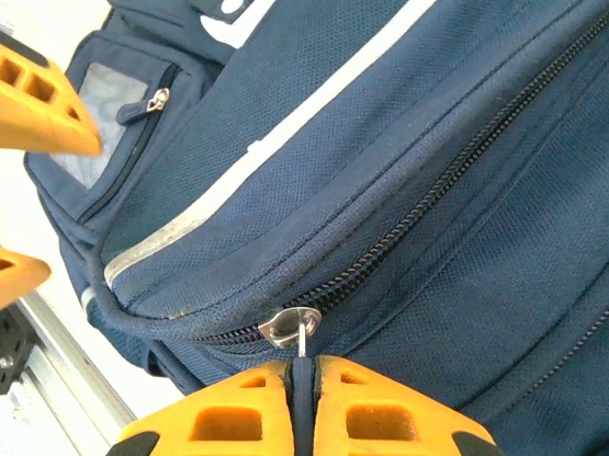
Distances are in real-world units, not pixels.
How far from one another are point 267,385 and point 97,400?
0.340 m

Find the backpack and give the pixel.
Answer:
(416,129)

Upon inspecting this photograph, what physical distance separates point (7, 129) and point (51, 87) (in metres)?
0.022

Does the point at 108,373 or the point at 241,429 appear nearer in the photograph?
the point at 241,429

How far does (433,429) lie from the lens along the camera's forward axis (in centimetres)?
6.4

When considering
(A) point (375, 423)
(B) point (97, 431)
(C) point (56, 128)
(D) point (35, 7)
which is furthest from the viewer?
(D) point (35, 7)

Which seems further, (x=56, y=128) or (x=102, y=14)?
(x=102, y=14)

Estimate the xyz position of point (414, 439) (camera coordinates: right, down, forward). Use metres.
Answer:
(0.016, 0.032, 0.064)

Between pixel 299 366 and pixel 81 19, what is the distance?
550mm

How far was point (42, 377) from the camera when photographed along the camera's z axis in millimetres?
403

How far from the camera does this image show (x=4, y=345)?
1.404 ft

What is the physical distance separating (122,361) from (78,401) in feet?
0.219

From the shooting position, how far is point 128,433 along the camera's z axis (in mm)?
63

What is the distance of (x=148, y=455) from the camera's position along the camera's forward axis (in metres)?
0.058

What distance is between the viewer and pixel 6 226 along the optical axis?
1.633 ft

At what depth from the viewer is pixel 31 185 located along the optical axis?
483 millimetres

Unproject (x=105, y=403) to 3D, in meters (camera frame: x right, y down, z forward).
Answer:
(-0.161, 0.143, 0.347)

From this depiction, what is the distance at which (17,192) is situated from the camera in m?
0.498
